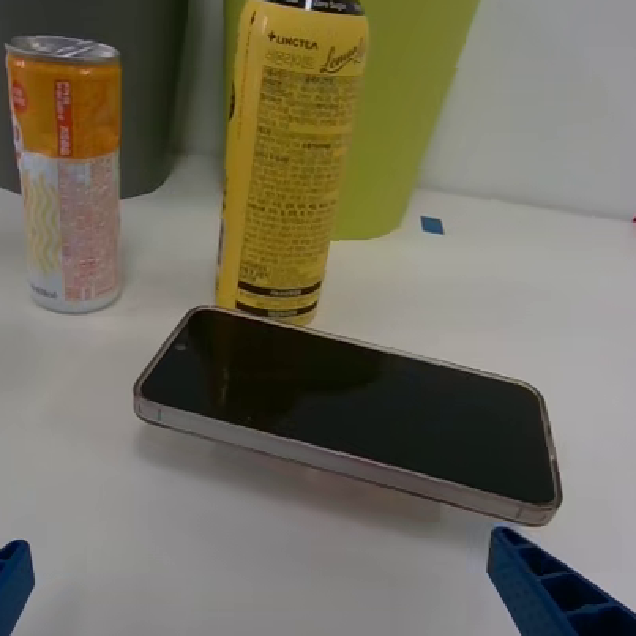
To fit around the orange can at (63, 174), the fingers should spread 49mm.
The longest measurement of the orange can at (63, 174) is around 138mm.
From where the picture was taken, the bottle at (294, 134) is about 292mm away.
